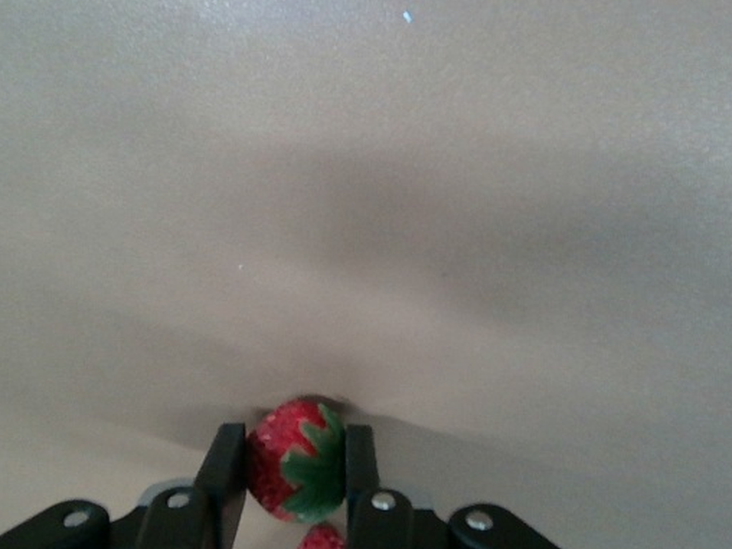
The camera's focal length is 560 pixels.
the surface at (601, 182) z-depth - 140 mm
the surface at (166, 213) range from camera - 150 mm
depth to the surface at (667, 422) - 158 mm
range the surface at (530, 156) to the surface at (601, 182) - 19 mm
the surface at (411, 120) z-depth - 139 mm
depth of the surface at (530, 156) - 139 mm
